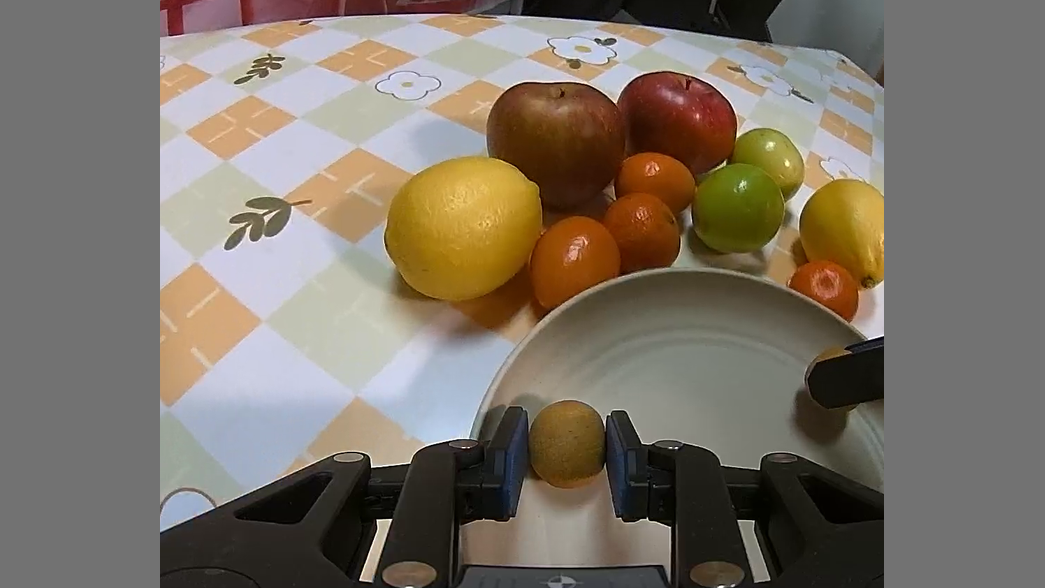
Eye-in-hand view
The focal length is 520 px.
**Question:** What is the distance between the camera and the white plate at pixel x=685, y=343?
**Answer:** About 21 cm

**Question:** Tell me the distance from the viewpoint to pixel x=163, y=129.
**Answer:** About 27 cm

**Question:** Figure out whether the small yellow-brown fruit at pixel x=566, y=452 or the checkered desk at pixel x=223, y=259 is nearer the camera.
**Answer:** The small yellow-brown fruit

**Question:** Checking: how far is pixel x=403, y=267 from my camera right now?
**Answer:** About 19 cm

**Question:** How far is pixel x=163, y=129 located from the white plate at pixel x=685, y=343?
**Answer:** About 34 cm

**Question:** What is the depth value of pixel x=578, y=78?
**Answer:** About 36 cm

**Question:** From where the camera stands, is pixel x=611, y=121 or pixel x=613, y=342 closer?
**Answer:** Pixel x=613, y=342

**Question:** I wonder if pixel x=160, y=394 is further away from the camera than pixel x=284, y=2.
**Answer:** No

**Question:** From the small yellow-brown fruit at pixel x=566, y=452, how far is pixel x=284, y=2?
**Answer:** About 87 cm

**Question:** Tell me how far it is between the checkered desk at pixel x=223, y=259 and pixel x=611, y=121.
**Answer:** About 19 cm

